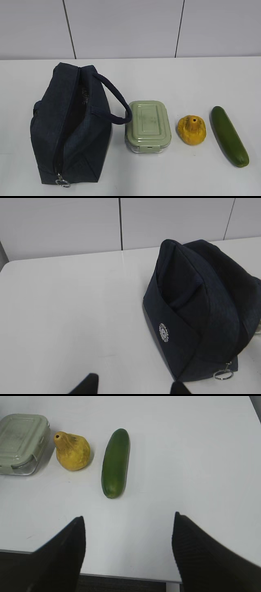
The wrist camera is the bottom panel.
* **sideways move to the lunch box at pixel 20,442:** 201 mm left
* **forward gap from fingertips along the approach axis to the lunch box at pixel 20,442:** 289 mm
